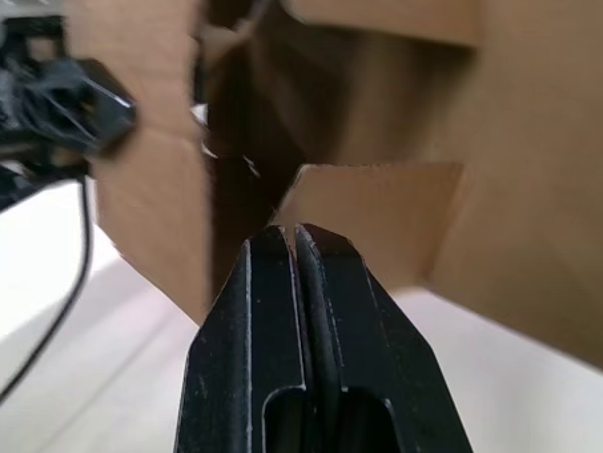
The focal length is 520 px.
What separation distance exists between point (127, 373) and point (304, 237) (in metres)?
0.322

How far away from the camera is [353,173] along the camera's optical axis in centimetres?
10.2

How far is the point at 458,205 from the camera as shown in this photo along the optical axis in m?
0.122

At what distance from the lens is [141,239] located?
0.134 metres

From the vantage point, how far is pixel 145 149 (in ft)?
0.396

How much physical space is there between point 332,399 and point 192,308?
2.49 inches

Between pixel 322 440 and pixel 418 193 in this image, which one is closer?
pixel 322 440

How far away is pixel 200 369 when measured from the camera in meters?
0.063

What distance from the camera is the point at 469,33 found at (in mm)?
103

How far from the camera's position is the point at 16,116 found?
163 mm

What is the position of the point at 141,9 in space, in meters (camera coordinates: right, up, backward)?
(-0.034, 0.046, -0.107)

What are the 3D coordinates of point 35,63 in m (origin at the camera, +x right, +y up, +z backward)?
(-0.086, 0.053, -0.160)

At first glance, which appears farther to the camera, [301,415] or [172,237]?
[172,237]

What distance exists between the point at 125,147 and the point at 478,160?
84 millimetres

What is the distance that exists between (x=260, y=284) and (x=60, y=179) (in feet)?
0.448

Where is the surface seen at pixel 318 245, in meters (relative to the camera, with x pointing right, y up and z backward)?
(0.003, -0.003, -0.082)

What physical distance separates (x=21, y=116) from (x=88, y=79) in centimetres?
5.6

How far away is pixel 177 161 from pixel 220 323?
5.2 centimetres

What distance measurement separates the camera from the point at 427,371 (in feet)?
0.212

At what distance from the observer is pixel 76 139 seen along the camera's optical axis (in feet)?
0.448

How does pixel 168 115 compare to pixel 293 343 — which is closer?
pixel 293 343
